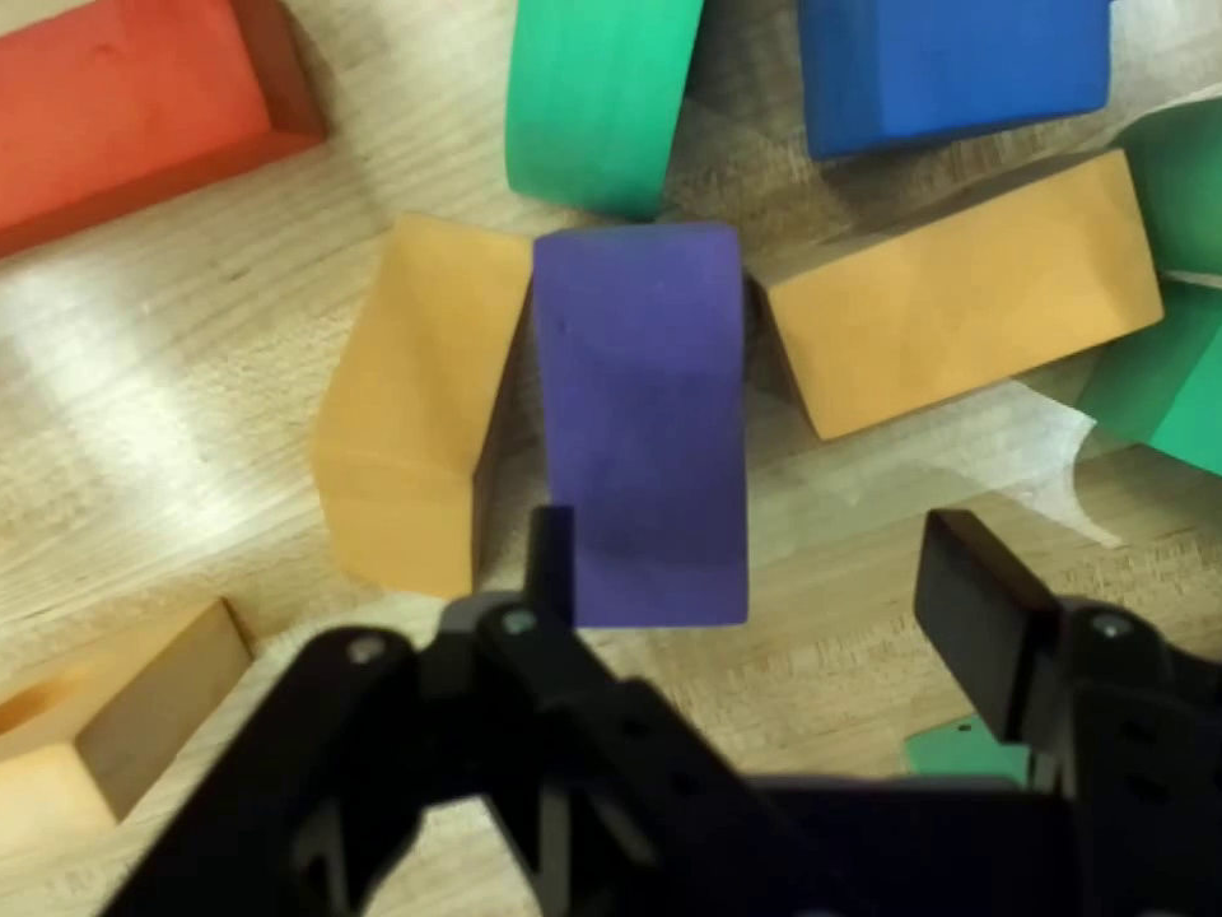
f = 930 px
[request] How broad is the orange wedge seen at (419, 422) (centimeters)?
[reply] 3.9 cm.
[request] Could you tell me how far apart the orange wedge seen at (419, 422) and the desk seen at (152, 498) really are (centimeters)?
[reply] 10.4 cm.
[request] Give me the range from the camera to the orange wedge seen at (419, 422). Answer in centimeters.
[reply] 21.5 cm.
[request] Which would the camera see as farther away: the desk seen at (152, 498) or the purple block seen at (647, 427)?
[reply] The desk.
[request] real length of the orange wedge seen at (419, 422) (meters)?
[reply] 0.099 m.
